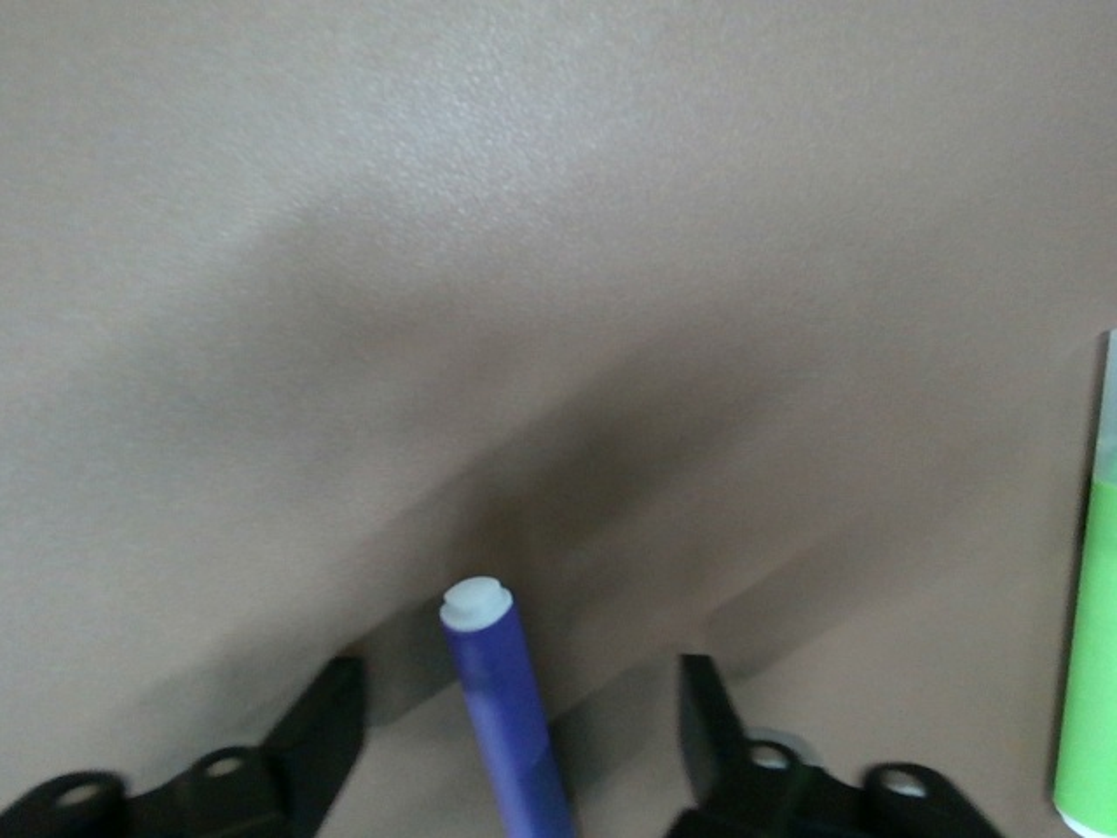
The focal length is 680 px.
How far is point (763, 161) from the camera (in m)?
0.128
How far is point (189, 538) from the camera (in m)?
0.131
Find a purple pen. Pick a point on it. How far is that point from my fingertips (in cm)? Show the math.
Where the fingertips would meet: pixel (521, 682), depth: about 16.4 cm
Purple pen: pixel (508, 716), depth: about 14.0 cm
Forward = object depth - fingertip depth = 14.0 - 16.4 = -2.4 cm
Right of the fingertips: about -0.1 cm
Down from the fingertips: about -0.2 cm
Straight-line distance = sqrt(forward^2 + right^2 + down^2) = sqrt((-2.4)^2 + (-0.1)^2 + (-0.2)^2) = 2.4 cm
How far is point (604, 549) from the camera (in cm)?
14.4
